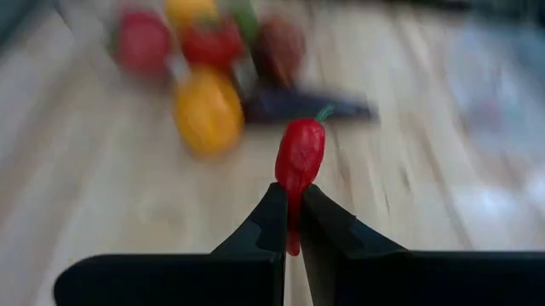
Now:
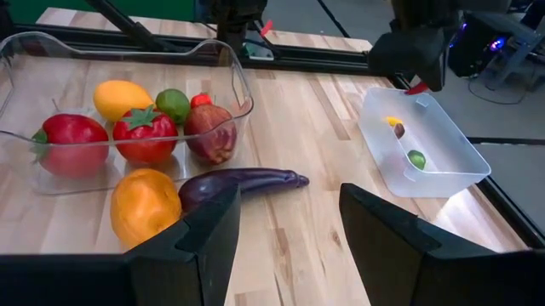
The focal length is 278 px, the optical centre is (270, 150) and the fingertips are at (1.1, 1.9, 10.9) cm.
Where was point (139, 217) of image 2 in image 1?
[203, 116]
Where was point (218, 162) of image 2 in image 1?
[283, 81]
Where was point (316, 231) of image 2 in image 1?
[382, 165]
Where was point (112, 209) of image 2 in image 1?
[176, 107]
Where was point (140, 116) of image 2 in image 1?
[208, 21]
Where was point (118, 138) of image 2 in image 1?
[184, 41]
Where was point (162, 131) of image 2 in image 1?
[228, 38]
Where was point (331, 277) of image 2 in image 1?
[396, 215]
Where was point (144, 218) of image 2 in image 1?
[208, 118]
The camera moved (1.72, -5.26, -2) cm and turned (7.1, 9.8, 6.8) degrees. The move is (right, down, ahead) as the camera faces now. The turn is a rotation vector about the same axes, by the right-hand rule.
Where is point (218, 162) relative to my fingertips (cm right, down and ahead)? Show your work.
Match in image 1: (283, 81)
Lens distortion: small
Corrected for the turn = (283, 81) rotated by (-7.1, -9.8, -6.8) degrees = (229, 118)
Disparity in y = 118 − 162 = -44 px
Pixels from centre = 118 − 150 = -32 px
Depth = (focal length × move down − pixels from centre × move ahead) ÷ disparity = (278 × (-5.26) − (-32) × (-2)) ÷ (-44) = (-1462.28 − 64) ÷ (-44) = -1526.28 ÷ (-44) = 34.7 cm
Right of the camera = (x − centre x) × depth ÷ focal length = (218 − 270) × 34.7 ÷ 278 = -6.5 cm
Down from the camera = (y − centre y) × depth ÷ focal length = (162 − 150) × 34.7 ÷ 278 = 1.5 cm
From the fingertips = (right, down, depth) − fingertips = (-6.5, 1.5, 34.7) − (1.1, 1.9, 10.9) = (-7.6, -0.4, 23.8) cm
Would closing now pinch that exact spot? no
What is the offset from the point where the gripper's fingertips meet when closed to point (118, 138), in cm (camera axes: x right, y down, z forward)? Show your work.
Match in image 1: (184, 41)
Lens distortion: small
Corrected for the turn = (184, 41) rotated by (-7.1, -9.8, -6.8) degrees = (122, 87)
Disparity in y = 87 − 138 = -51 px
Pixels from centre = 87 − 150 = -63 px
Depth = (focal length × move down − pixels from centre × move ahead) ÷ disparity = (278 × (-5.26) − (-63) × (-2)) ÷ (-51) = (-1462.28 − 126) ÷ (-51) = -1588.28 ÷ (-51) = 31.1 cm
Right of the camera ≈ -17.1 cm
Down from the camera ≈ -1.4 cm
From the fingertips = (right, down, depth) − fingertips = (-17.1, -1.4, 31.1) − (1.1, 1.9, 10.9) = (-18.2, -3.3, 20.2) cm
Would closing now pinch that exact spot? no
